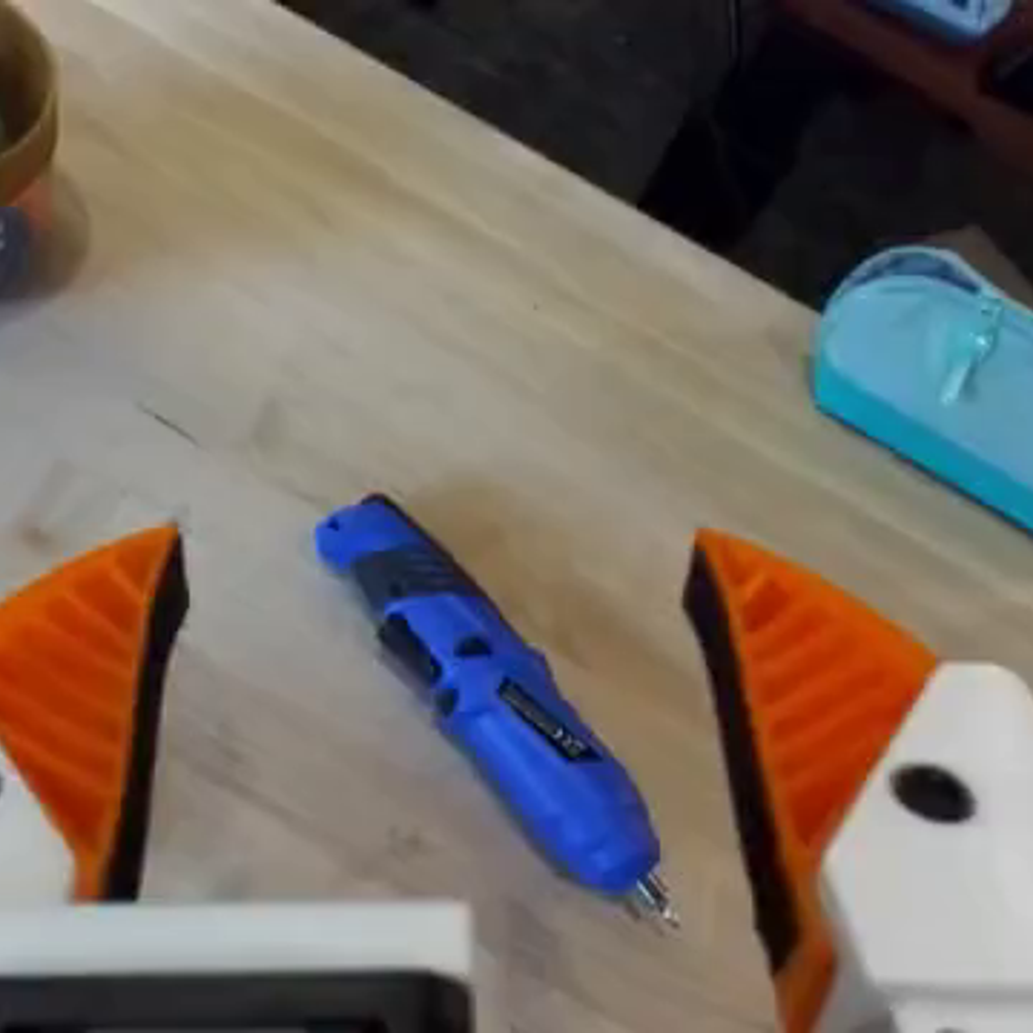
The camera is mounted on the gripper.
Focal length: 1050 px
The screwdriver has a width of 0.05 metres.
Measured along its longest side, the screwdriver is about 0.22 metres.
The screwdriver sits 0.43 metres from the camera.
